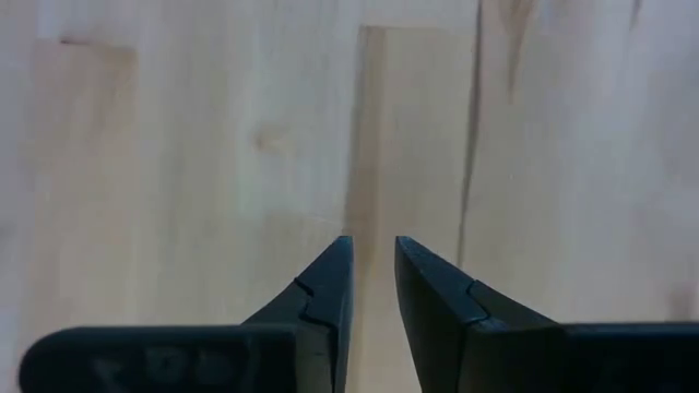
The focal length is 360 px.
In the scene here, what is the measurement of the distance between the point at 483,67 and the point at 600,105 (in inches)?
1.77

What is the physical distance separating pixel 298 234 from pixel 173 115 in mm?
68

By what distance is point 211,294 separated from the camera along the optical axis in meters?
0.141

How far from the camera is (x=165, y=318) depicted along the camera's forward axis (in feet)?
0.466

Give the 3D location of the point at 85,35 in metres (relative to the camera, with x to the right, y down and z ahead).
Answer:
(-0.105, -0.064, 0.141)

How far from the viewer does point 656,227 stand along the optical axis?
0.424 feet

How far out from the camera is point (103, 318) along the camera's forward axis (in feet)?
0.471

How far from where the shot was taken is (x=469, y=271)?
0.440ft

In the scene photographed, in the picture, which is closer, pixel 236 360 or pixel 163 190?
pixel 236 360

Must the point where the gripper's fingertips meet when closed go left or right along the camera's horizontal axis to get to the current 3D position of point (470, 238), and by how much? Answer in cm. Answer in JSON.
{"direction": "right", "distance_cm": 3.6}

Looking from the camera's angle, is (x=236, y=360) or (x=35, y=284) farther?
(x=35, y=284)

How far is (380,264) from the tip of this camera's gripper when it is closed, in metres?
0.028

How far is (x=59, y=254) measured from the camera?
144 mm

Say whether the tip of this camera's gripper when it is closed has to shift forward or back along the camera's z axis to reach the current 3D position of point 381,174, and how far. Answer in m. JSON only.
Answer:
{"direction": "forward", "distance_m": 0.026}

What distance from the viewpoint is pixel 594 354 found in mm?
35

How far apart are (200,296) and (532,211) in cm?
13.2

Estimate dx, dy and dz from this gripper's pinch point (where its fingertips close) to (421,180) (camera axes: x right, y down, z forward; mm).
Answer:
(17, -24, 25)

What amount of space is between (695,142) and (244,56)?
170 millimetres

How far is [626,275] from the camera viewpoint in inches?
5.13

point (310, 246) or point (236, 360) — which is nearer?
point (236, 360)

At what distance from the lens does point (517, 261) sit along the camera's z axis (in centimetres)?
13.3

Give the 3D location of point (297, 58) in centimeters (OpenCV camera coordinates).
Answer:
(-1.9, -5.3, 13.6)

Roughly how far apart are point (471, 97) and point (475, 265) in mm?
63

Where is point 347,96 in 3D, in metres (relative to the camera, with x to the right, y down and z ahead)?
(0.000, -0.038, 0.135)

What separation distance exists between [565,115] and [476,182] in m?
0.041
